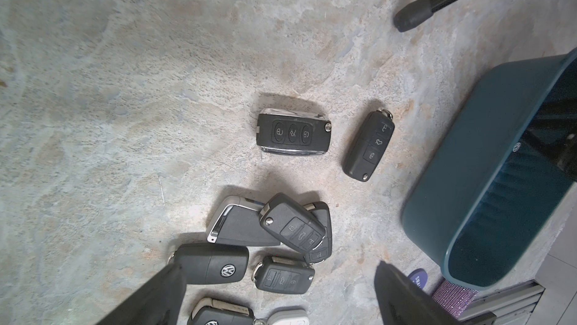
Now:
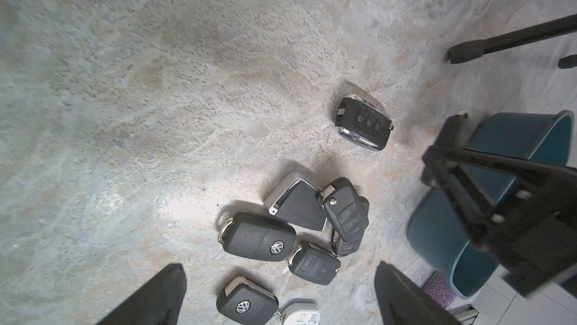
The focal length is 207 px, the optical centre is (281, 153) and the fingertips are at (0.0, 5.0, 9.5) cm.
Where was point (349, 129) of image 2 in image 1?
[269, 146]
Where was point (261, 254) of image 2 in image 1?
[212, 279]
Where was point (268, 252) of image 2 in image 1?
[220, 276]
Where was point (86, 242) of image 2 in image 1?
[50, 293]
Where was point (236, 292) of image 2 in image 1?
[200, 315]
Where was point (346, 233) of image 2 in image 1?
[299, 247]
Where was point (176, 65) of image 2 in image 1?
[72, 135]
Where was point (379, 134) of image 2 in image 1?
[313, 139]
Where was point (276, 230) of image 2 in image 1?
[221, 255]
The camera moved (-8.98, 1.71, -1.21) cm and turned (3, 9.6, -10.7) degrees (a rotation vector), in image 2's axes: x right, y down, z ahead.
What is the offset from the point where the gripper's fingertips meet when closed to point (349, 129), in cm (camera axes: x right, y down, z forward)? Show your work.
Match in image 1: (269, 146)
Lens distortion: small
Corrected for the turn = (269, 146) rotated by (-3, -9.6, 10.7) degrees = (234, 151)
Disparity in x = 234 - 349 = -115 px
Pixels from centre = 234 - 281 = -47 px
Depth = (focal length * move right - pixels from centre * move ahead) / disparity = (207 * (-8.98) - (-47) * (-1.21)) / (-115) = (-1858.86 - 56.87) / (-115) = -1915.73 / (-115) = 16.7 cm
Right of the camera = (x - centre x) * depth / focal length = (349 - 281) * 16.7 / 207 = 5.5 cm
Down from the camera = (y - centre y) * depth / focal length = (129 - 153) * 16.7 / 207 = -1.9 cm
From the fingertips = (right, down, depth) - fingertips = (5.5, -1.9, 16.7) - (0.0, 5.0, 9.5) = (5.5, -6.9, 7.2) cm
Between the fingers? no
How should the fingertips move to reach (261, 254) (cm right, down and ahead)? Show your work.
Match in image 1: (212, 279)
Lens distortion: small
Corrected for the turn = (212, 279) rotated by (-3, -9.6, 10.7) degrees = (141, 286)
Disparity in x = 141 - 261 = -120 px
Pixels from centre = 141 - 281 = -140 px
Depth = (focal length * move right - pixels from centre * move ahead) / disparity = (207 * (-8.98) - (-140) * (-1.21)) / (-120) = (-1858.86 - 169.4) / (-120) = -2028.26 / (-120) = 16.9 cm
Right of the camera ~ -1.6 cm
Down from the camera ~ 7.7 cm
From the fingertips = (right, down, depth) - fingertips = (-1.6, 7.7, 16.9) - (0.0, 5.0, 9.5) = (-1.6, 2.7, 7.4) cm
Between the fingers? no
